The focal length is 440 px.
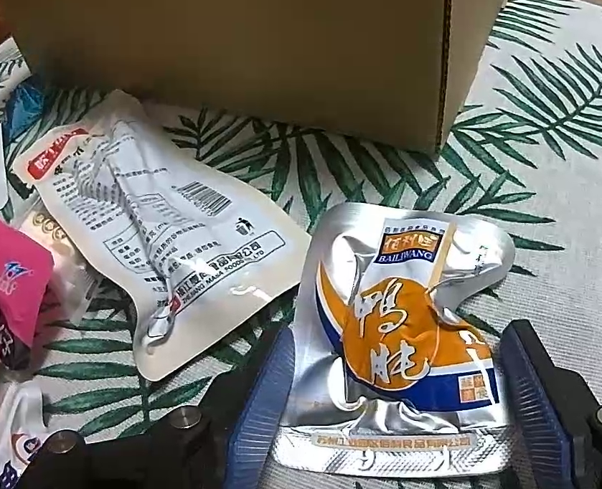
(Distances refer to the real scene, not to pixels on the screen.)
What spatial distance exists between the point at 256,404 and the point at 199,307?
4.6 centimetres

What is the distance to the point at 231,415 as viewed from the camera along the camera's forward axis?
8.7 centimetres

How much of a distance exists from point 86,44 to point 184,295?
0.171 metres

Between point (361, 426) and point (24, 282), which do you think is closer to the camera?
point (361, 426)

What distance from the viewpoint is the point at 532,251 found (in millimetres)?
132

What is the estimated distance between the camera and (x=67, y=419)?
130mm

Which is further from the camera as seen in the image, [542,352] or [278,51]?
[278,51]

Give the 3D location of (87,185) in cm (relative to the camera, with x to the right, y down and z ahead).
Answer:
(-9.3, -2.4, 17.4)

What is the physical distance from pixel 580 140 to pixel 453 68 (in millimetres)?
70

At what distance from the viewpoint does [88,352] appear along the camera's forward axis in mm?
144

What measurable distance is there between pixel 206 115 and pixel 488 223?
14.3cm

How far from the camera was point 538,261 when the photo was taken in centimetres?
13.0

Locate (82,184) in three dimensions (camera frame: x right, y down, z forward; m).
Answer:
(-0.098, -0.024, 0.177)

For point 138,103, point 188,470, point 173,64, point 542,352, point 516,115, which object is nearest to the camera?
point 188,470

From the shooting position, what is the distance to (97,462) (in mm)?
75

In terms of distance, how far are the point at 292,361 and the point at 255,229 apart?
0.047m

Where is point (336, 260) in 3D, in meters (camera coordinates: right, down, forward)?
(0.011, 0.005, 0.136)

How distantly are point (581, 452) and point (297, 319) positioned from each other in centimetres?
9.0

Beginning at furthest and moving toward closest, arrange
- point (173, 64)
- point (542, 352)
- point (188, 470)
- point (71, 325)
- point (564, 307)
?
point (173, 64) > point (71, 325) > point (564, 307) > point (542, 352) > point (188, 470)

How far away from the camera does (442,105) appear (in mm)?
143

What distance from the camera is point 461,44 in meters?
0.143

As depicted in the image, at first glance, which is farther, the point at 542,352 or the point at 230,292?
the point at 230,292

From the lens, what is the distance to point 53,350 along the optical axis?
0.146 m
